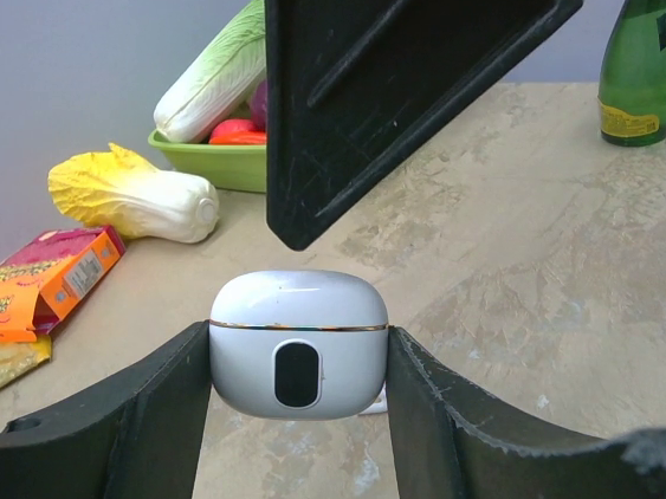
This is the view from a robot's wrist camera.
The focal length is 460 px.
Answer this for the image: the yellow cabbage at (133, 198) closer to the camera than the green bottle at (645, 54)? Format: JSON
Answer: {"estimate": false}
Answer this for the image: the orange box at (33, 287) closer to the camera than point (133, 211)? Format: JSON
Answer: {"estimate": true}
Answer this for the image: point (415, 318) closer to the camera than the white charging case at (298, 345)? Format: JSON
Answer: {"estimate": false}
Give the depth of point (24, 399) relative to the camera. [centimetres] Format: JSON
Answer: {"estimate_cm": 40.7}
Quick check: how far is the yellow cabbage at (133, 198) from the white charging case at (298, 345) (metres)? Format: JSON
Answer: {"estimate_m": 0.452}
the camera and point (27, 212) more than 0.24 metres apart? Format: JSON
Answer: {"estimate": true}
